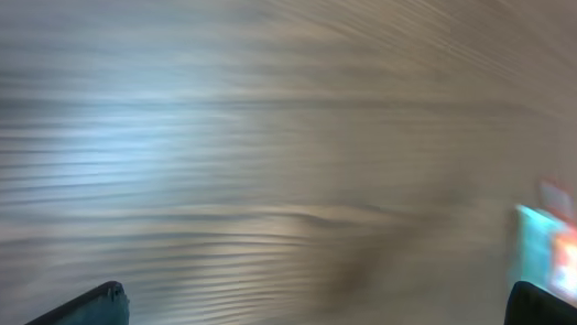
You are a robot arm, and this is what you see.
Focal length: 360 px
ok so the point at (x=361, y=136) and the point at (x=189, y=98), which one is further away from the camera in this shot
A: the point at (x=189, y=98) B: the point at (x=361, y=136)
B
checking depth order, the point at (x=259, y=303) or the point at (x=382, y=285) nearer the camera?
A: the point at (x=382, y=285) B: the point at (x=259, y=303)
B
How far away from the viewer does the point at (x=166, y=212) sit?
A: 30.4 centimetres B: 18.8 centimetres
B
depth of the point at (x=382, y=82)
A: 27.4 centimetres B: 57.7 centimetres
A
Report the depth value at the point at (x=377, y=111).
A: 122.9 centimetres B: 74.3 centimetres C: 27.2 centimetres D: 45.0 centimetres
C
